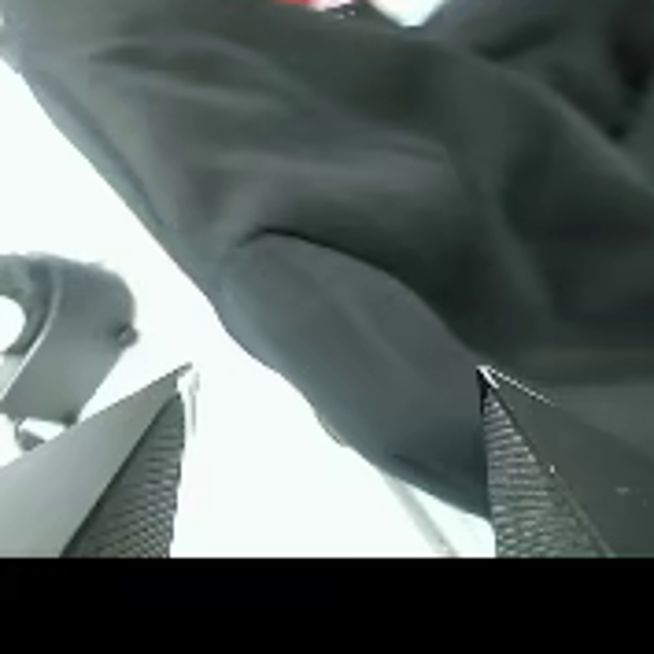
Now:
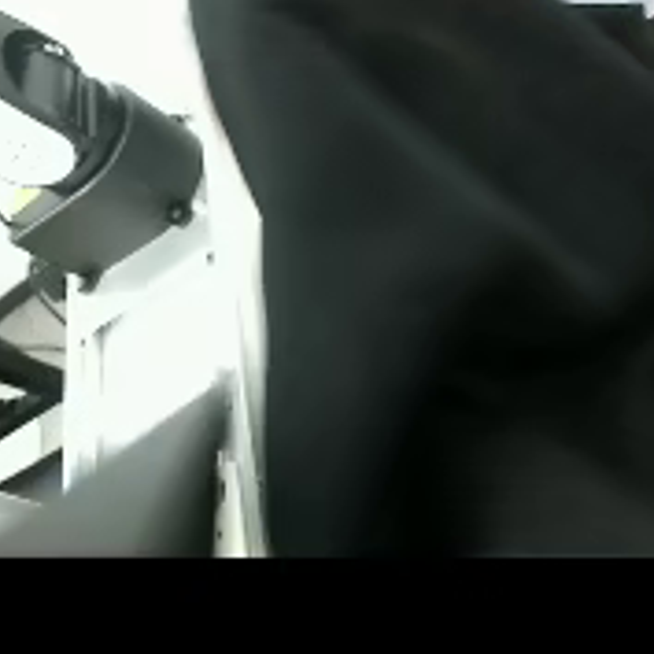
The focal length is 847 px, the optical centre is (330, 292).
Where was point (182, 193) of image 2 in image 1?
[123, 318]
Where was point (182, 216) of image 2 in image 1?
[130, 337]
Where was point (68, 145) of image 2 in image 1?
[16, 308]
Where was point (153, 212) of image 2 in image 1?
[104, 343]
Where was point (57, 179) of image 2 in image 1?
[11, 341]
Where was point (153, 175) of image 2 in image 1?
[93, 311]
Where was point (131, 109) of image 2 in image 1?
[54, 266]
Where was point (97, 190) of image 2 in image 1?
[49, 340]
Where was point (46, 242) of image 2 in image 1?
[20, 402]
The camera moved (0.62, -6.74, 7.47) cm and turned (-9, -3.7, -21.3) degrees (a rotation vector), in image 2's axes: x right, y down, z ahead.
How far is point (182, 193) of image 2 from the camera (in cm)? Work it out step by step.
Match in image 1: (123, 318)
Lens distortion: small
Corrected for the turn = (123, 318) rotated by (9, 3.7, 21.3) degrees = (206, 121)
Shift in y = 121 - 193 = -72 px
Pixels from centre = 121 - 292 = -171 px
Depth = (focal length × move down - pixels from centre × move ahead) / shift = (847 × (-6.74) - (-171) × 7.47) / (-72) = (-5708.78 - (-1277.37)) / (-72) = -4431.41 / (-72) = 61.5 cm
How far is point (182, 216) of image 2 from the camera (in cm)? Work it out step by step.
Match in image 1: (130, 337)
Lens distortion: small
Corrected for the turn = (130, 337) rotated by (9, 3.7, 21.3) degrees = (206, 141)
Shift in y = 141 - 216 = -75 px
Pixels from centre = 141 - 292 = -151 px
Depth = (focal length × move down - pixels from centre × move ahead) / shift = (847 × (-6.74) - (-151) × 7.47) / (-75) = (-5708.78 - (-1127.97)) / (-75) = -4580.81 / (-75) = 61.1 cm
